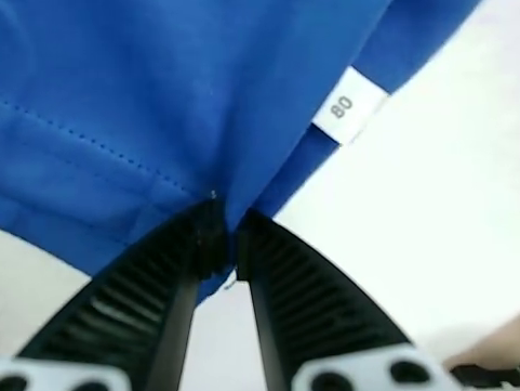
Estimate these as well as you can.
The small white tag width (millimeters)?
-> 17 millimeters
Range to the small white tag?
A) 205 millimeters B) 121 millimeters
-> B
